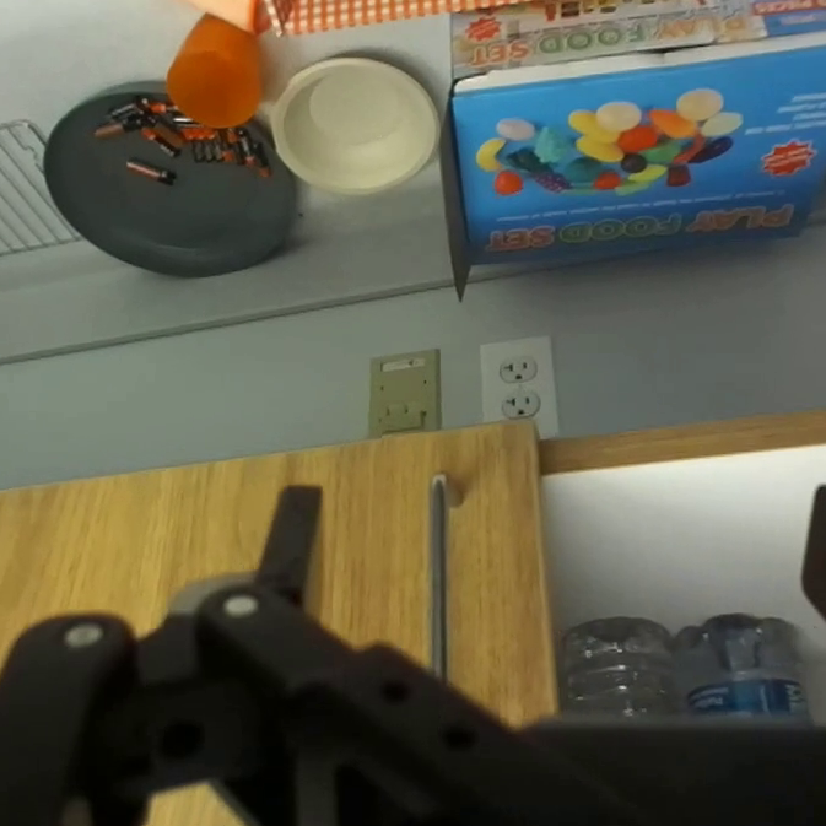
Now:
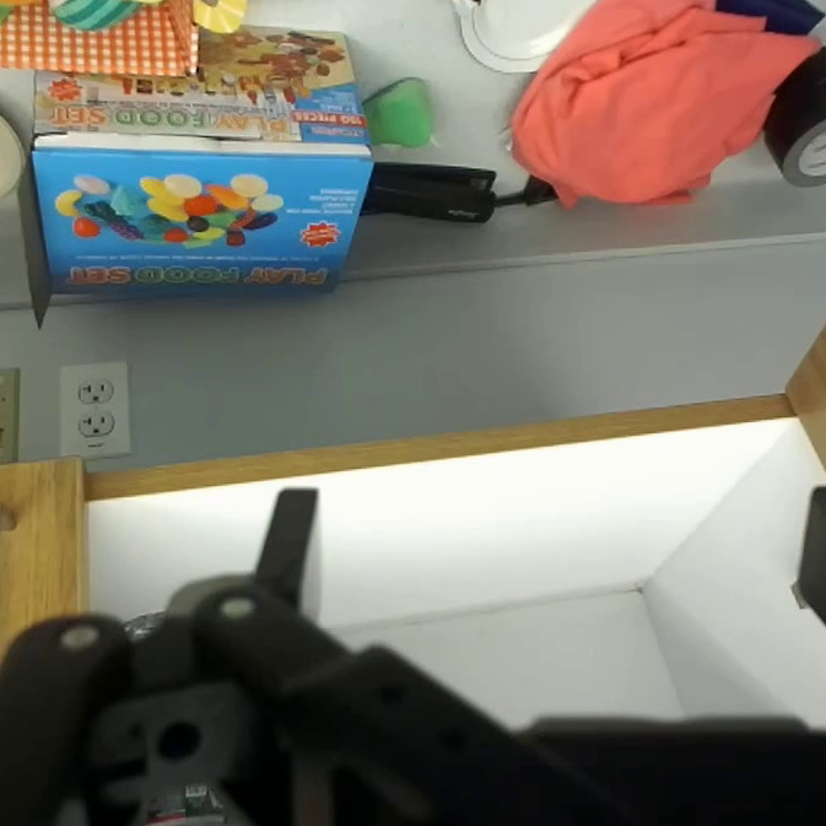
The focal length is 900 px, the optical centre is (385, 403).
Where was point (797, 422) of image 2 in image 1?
out of view
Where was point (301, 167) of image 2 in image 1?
[768, 70]
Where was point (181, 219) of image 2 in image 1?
[614, 158]
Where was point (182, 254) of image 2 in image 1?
[614, 203]
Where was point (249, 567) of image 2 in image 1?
[736, 568]
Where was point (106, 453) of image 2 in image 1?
[532, 436]
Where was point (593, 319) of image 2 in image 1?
out of view
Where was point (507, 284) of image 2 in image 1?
out of view
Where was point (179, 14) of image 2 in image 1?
out of view
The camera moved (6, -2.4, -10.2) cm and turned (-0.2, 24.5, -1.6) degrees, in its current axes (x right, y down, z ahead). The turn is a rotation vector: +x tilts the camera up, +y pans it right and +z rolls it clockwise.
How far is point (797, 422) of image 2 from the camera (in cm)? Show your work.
Same point in image 1: out of view, so can't triangulate
Estimated depth: about 56.8 cm
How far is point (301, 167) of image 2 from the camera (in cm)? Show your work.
Same point in image 1: (768, 70)
Lens distortion: small
Corrected for the turn = (768, 70) rotated by (0.2, -24.5, 1.6) degrees = (371, 98)
Disparity in x = 371 - 301 = 70 px
Pixels from centre = 371 - 385 = -14 px
Depth = (focal length * move right - pixels from centre * move ahead) / disparity = (900 * 6 - (-14) * (-10.2)) / 70 = (5400 - 142.8) / 70 = 5257.2 / 70 = 75.1 cm
